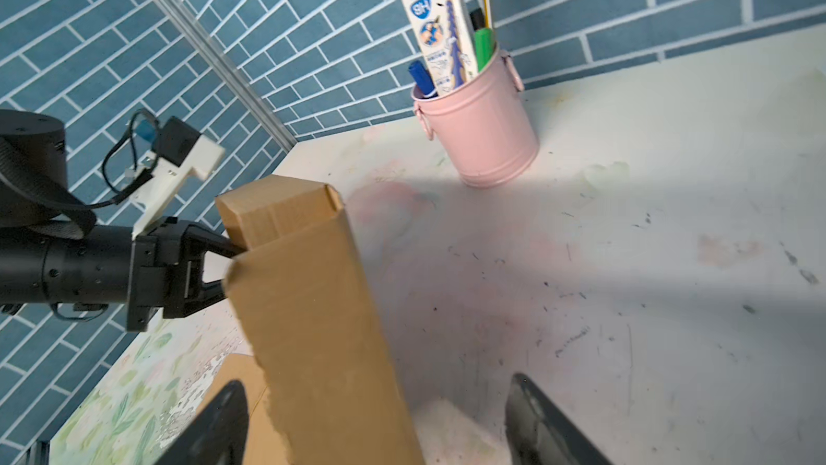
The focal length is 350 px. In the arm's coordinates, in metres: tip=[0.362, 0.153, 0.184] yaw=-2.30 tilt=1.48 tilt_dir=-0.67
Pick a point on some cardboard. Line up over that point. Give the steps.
Cardboard: at (295, 283)
Where the gripper would land: below the picture
Offset right in the picture ~ -0.025 m
Offset up in the picture ~ 0.042 m
Picture right, in the arm's axes = (cos(yaw), sin(yaw)) = (cos(-2.30), sin(-2.30)) = (-0.666, -0.746)
Picture up, in the arm's axes = (-sin(yaw), cos(yaw)) = (0.746, -0.666)
Move = offset right * picture right + offset up * picture up = -0.025 * (-0.666, -0.746) + 0.042 * (0.746, -0.666) = (0.048, -0.009) m
Target = tip + move = (0.362, 0.153) + (0.048, -0.009) = (0.410, 0.144) m
Distance to move = sqrt(0.048**2 + (-0.009)**2) = 0.049 m
Lined up to begin with (within 0.02 m)? 0.049 >= 0.02, so no
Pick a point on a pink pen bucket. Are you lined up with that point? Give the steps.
Pink pen bucket: at (479, 122)
Where the gripper would land: below the picture
Offset right in the picture ~ 0.071 m
Offset up in the picture ~ 0.270 m
Picture right, in the arm's axes = (cos(yaw), sin(yaw)) = (cos(-2.30), sin(-2.30)) = (-0.666, -0.746)
Picture up, in the arm's axes = (-sin(yaw), cos(yaw)) = (0.746, -0.666)
Move = offset right * picture right + offset up * picture up = 0.071 * (-0.666, -0.746) + 0.270 * (0.746, -0.666) = (0.154, -0.233) m
Target = tip + move = (0.362, 0.153) + (0.154, -0.233) = (0.516, -0.080) m
Distance to move = sqrt(0.154**2 + (-0.233)**2) = 0.279 m
Lined up (within 0.02 m)? 0.279 >= 0.02, so no
